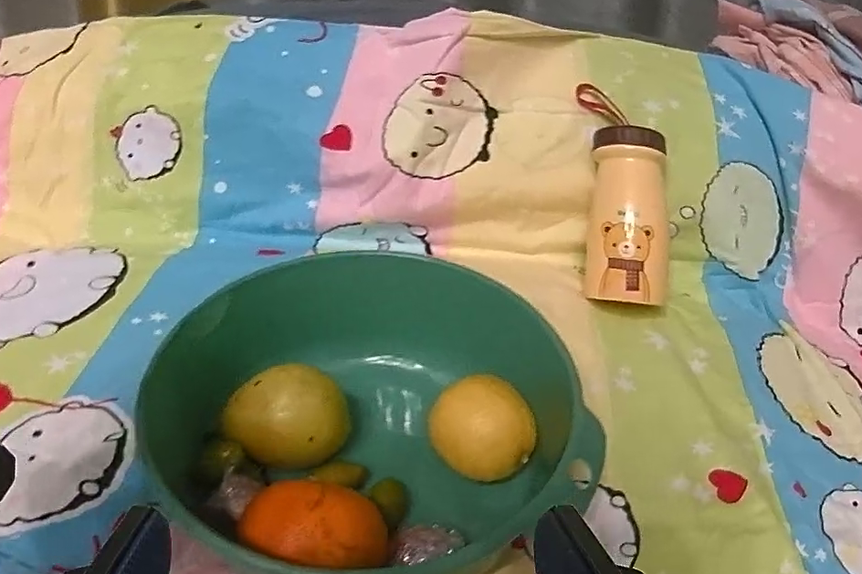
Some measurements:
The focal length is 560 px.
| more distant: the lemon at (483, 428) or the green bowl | the green bowl |
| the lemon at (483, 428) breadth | 2 in |
